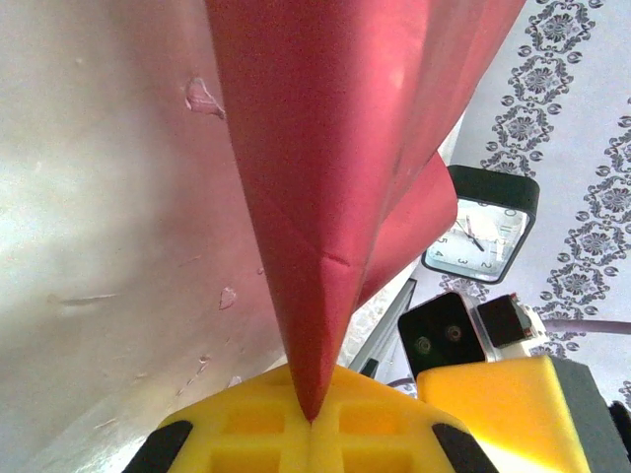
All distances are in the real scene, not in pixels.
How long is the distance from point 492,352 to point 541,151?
16.45 inches

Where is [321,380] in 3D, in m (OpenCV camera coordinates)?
(0.002, 0.025, 0.069)

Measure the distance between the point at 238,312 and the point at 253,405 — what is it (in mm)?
48

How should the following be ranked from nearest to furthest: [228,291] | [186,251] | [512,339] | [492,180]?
[186,251]
[228,291]
[512,339]
[492,180]

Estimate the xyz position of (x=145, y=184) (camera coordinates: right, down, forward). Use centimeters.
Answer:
(-3.0, -1.0, 7.1)

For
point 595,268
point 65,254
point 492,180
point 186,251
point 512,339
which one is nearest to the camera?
point 65,254

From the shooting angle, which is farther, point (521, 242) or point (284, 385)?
point (521, 242)

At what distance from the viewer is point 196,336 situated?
10.2cm

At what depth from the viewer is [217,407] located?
0.069 m

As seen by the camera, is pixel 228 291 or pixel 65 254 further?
pixel 228 291

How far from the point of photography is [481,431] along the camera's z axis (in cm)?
9.9

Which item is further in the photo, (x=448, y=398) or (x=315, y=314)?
(x=448, y=398)

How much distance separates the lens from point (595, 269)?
50.6 cm

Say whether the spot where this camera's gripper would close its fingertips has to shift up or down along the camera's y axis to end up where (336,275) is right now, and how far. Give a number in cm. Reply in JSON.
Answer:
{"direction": "up", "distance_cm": 2.9}

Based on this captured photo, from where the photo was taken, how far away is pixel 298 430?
6.3 centimetres

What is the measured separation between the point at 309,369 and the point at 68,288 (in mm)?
43

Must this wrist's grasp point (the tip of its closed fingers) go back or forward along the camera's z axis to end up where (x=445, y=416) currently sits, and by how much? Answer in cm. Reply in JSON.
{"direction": "back", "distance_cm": 2.7}

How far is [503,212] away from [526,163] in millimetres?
188

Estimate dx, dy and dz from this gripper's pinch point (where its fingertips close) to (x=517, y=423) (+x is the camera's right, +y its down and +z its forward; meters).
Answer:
(0.053, 0.013, 0.006)

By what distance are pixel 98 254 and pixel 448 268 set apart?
1.549 feet

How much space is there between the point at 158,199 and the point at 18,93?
0.030m

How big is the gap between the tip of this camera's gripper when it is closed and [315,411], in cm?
2.8

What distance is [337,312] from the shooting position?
0.209 ft

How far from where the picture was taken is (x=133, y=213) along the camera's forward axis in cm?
7.0

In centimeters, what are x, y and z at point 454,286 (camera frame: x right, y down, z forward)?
(22.2, 7.1, 59.3)

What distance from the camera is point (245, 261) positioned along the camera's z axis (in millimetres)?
112

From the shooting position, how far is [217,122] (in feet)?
0.269
